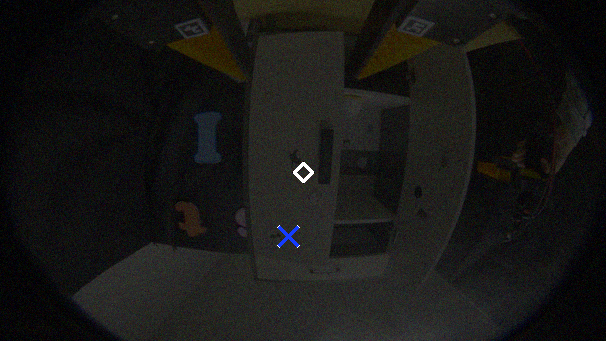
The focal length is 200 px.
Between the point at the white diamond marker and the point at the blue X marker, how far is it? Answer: Roughly 243 millimeters
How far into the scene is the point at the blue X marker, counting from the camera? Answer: Roughly 586 millimeters
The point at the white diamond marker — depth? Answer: Roughly 534 millimeters
